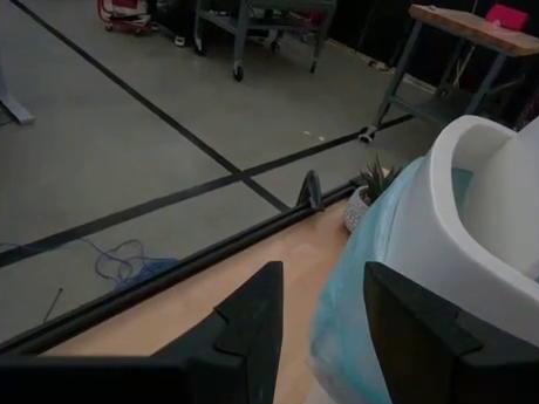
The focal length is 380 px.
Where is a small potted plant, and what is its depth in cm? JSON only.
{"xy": [377, 177], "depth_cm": 64.1}
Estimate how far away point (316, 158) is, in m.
2.595
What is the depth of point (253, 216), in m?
1.944
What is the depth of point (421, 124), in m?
3.649
